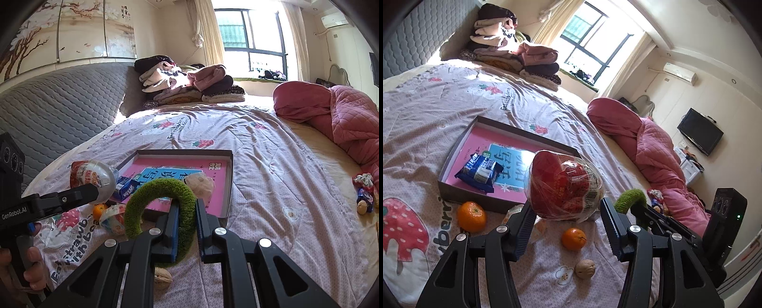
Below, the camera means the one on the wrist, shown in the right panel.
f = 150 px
Taking depth into account, the bed @ (549, 106) and the spot at pixel (640, 162) are 0.556 m apart.
The shallow box @ (454, 154) is at a depth of 0.194 m.
From the camera, the bed @ (549, 106) is more distant than the wrapped red snack ball @ (564, 187) by 0.593 m.
The distance from the camera to the spot at pixel (455, 112) is 0.270 m.
Between the spot at pixel (640, 162) and the spot at pixel (504, 209), the one closer to the camera is the spot at pixel (504, 209).
